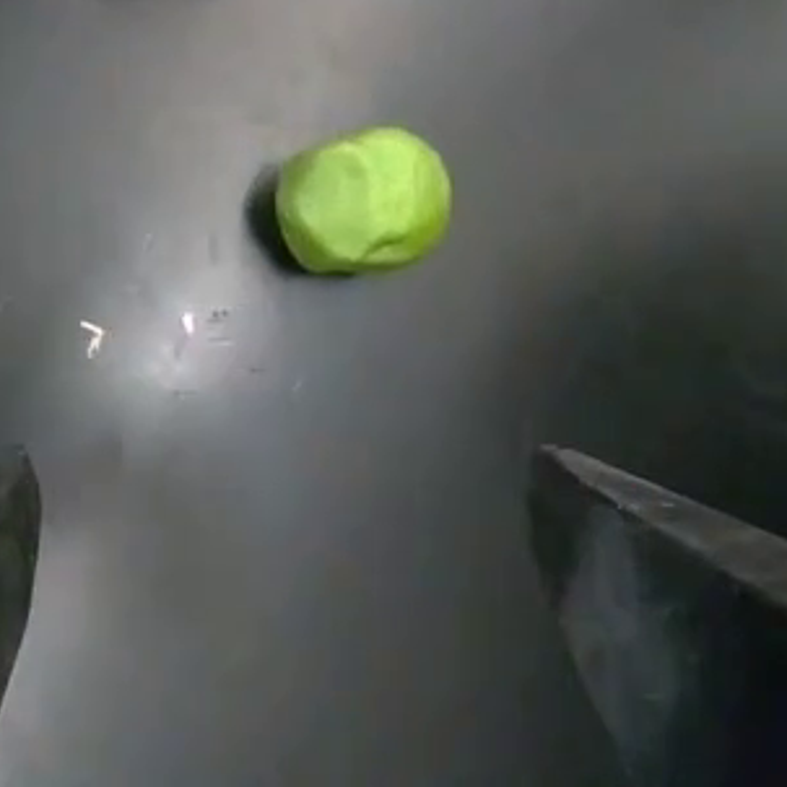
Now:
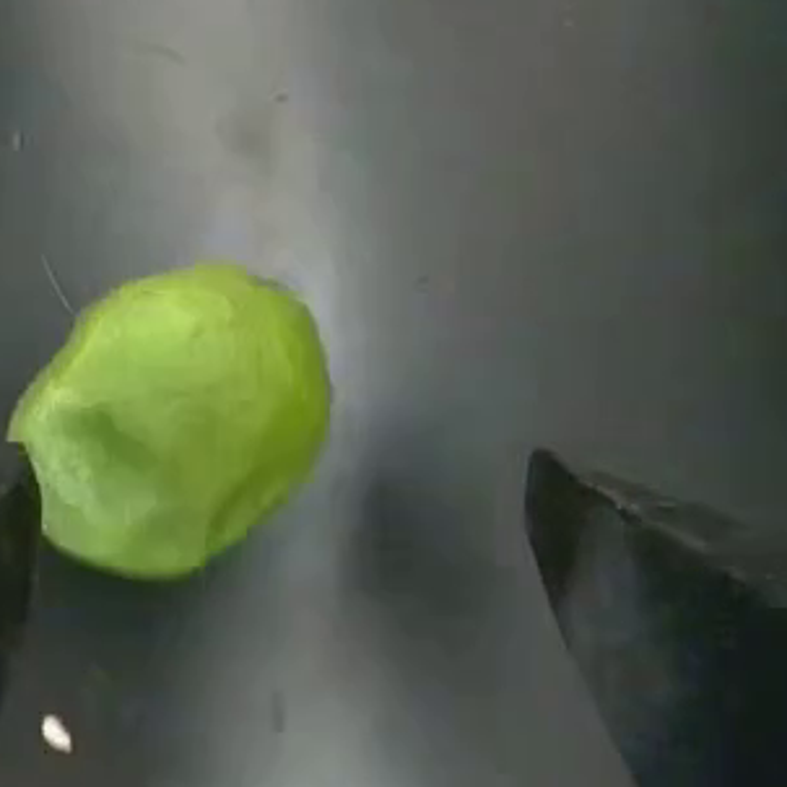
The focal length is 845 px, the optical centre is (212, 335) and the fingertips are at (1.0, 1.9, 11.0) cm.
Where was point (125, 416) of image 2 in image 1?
[368, 177]
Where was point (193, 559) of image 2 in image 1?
[352, 258]
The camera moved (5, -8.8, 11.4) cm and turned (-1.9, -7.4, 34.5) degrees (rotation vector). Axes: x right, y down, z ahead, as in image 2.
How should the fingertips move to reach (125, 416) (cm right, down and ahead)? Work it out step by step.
Match in image 1: (368, 177)
Lens distortion: small
Without the rotation = (368, 177) rotated by (1.9, 7.4, -34.5) degrees = (348, 50)
Parallax in y = 50 - 416 = -366 px
Pixels from centre = 50 - 335 = -285 px
Depth = (focal length * move down - pixels from centre * move ahead) / parallax = (845 * (-8.8) - (-285) * 11.4) / (-366) = (-7436 - (-3249)) / (-366) = -4187 / (-366) = 11.4 cm
Right of the camera = (x - centre x) * depth / focal length = (125 - 212) * 11.4 / 845 = -1.2 cm
Down from the camera = (y - centre y) * depth / focal length = (416 - 335) * 11.4 / 845 = 1.1 cm
Offset = (right, down, depth) - fingertips = (-1.2, 1.1, 11.4) - (1.0, 1.9, 11.0) = (-2.2, -0.8, 0.4) cm
If I closed now, would that point be between the fingertips? maybe
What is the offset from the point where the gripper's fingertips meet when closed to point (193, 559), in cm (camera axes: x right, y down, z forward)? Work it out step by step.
Match in image 1: (352, 258)
Lens distortion: small
Without the rotation = (352, 258) rotated by (1.9, 7.4, -34.5) degrees = (382, 129)
Parallax in y = 129 - 559 = -430 px
Pixels from centre = 129 - 335 = -206 px
Depth = (focal length * move down - pixels from centre * move ahead) / parallax = (845 * (-8.8) - (-206) * 11.4) / (-430) = (-7436 - (-2348.4)) / (-430) = -5087.6 / (-430) = 11.8 cm
Right of the camera = (x - centre x) * depth / focal length = (193 - 212) * 11.8 / 845 = -0.3 cm
Down from the camera = (y - centre y) * depth / focal length = (559 - 335) * 11.8 / 845 = 3.1 cm
Offset = (right, down, depth) - fingertips = (-0.3, 3.1, 11.8) - (1.0, 1.9, 11.0) = (-1.3, 1.2, 0.8) cm
If I closed now, would that point be between the fingertips? maybe
